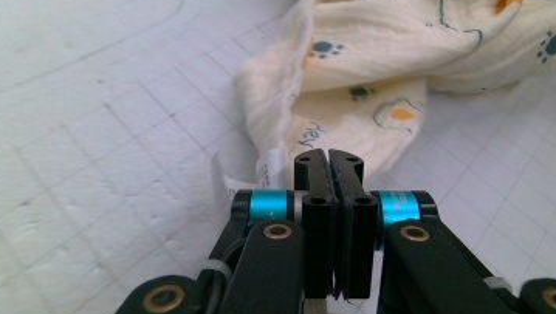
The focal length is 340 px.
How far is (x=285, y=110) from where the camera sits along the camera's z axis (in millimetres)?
139

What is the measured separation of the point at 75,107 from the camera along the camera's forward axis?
158 millimetres

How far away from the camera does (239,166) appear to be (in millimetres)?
155

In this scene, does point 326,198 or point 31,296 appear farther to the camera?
point 31,296

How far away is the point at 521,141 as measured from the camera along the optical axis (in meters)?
0.192

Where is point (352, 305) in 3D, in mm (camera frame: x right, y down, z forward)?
(27, 55, 122)

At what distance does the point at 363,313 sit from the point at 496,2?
0.635ft

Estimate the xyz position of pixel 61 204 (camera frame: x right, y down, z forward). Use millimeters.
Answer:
(-85, 19, 134)

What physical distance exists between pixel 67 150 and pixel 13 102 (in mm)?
36

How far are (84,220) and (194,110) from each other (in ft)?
0.222

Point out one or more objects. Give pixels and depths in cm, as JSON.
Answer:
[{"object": "cloth", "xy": [397, 47], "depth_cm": 16.7}]

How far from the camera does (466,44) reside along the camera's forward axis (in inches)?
6.63

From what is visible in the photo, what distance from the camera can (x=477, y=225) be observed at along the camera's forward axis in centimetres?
15.9

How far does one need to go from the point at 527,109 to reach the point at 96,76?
0.252 meters

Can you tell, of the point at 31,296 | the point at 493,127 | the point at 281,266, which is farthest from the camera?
the point at 493,127

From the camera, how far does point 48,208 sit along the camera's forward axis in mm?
133

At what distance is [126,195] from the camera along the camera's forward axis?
14.0 centimetres

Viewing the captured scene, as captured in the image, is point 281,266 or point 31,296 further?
point 31,296
